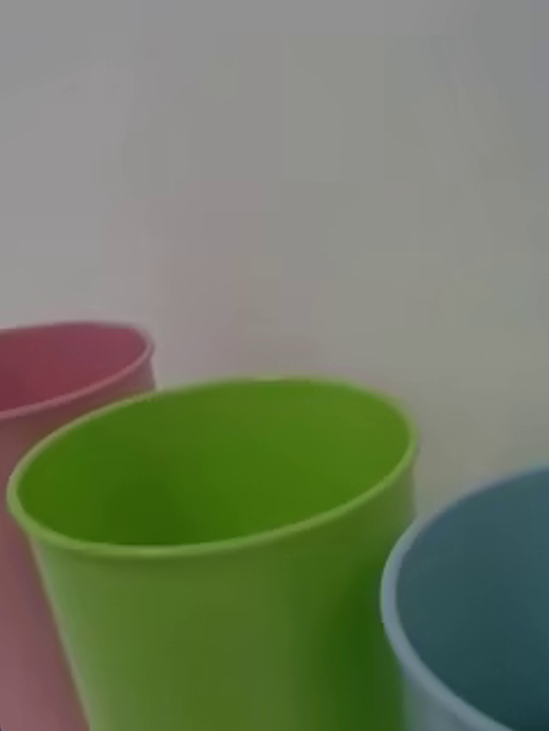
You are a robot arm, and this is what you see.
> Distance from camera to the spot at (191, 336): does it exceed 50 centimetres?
yes
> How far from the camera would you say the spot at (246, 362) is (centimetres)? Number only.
59.5
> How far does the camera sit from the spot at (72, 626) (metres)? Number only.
0.338
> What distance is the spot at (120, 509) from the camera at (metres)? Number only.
0.431
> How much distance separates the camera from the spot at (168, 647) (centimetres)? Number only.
31.2
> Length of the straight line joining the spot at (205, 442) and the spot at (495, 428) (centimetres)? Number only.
15.7
